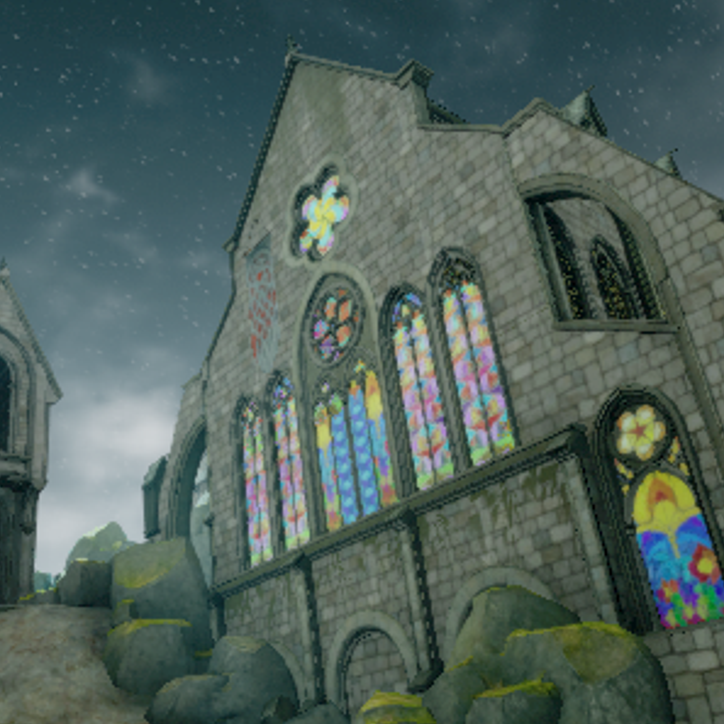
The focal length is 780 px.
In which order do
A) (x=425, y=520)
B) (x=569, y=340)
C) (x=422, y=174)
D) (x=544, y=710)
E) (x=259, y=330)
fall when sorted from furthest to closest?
(x=259, y=330)
(x=422, y=174)
(x=425, y=520)
(x=569, y=340)
(x=544, y=710)

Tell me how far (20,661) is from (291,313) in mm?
14569

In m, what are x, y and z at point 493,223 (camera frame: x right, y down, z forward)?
(3.75, -3.92, 22.26)

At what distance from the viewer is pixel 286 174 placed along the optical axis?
31528 millimetres

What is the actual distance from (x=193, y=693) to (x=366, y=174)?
17619mm

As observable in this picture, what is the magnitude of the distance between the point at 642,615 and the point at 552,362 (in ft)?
21.2

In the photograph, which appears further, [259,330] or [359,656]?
[259,330]

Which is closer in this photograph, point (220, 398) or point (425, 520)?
point (425, 520)

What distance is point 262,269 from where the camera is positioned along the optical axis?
31.4 m

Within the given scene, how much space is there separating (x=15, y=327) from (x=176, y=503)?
10.6 m

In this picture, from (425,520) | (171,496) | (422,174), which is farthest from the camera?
(171,496)

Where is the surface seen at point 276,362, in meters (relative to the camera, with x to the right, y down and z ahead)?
(-3.17, 0.02, 29.29)

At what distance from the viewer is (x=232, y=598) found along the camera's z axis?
2789 centimetres

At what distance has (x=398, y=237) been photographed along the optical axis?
25.3 metres

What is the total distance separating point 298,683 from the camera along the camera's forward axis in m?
23.9

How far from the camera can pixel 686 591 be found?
16090mm

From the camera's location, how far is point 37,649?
2443cm

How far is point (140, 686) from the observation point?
77.6 feet

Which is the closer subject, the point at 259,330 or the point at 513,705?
the point at 513,705

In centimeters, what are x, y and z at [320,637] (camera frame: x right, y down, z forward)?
(-127, 853, 2380)

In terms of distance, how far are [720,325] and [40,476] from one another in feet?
87.8

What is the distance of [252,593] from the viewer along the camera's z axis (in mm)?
27012

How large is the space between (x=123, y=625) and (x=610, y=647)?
17049 millimetres
